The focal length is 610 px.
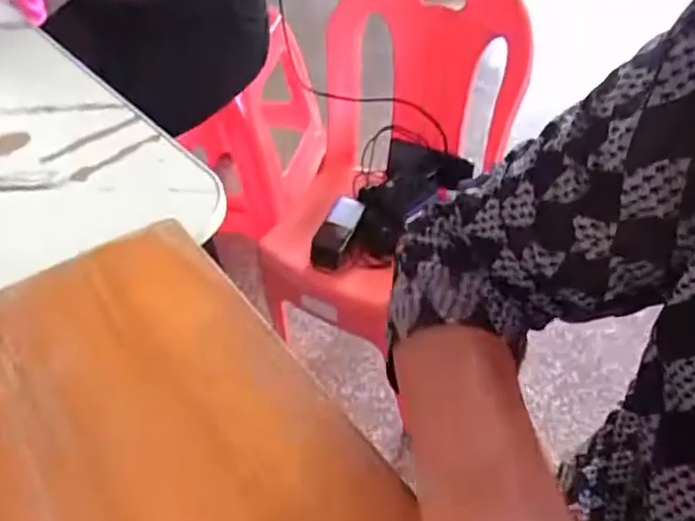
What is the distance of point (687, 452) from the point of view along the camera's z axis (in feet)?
0.835

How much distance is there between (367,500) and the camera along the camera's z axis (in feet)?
0.965

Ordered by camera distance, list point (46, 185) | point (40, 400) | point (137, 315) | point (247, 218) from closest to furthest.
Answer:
point (40, 400) < point (137, 315) < point (46, 185) < point (247, 218)

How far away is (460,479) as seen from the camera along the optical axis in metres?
0.225

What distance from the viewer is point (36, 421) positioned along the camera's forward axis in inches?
13.22

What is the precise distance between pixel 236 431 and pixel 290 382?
3.9 cm

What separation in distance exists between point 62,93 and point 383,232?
1.724 ft

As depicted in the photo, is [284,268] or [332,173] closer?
[284,268]

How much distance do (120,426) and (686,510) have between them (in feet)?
0.908

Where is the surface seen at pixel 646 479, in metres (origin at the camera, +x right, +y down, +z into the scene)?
(0.132, 0.096, 0.269)

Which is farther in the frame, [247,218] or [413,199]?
[247,218]

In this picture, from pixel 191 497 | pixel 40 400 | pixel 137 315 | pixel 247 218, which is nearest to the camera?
pixel 191 497

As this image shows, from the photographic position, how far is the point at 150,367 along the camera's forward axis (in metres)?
0.358

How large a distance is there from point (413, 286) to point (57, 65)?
0.580 metres

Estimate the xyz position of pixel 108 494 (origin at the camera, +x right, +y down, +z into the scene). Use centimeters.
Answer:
(-11.9, 11.7, 30.8)

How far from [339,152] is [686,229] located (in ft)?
3.088

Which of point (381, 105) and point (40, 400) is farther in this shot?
point (381, 105)

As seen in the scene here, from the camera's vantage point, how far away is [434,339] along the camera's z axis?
0.928 ft

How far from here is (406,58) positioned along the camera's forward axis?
1054 mm

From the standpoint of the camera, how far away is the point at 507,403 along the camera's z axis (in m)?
0.251

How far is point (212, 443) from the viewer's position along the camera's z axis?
0.325m

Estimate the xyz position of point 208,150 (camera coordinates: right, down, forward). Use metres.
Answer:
(-0.390, -0.310, 1.724)

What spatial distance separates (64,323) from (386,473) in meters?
0.216
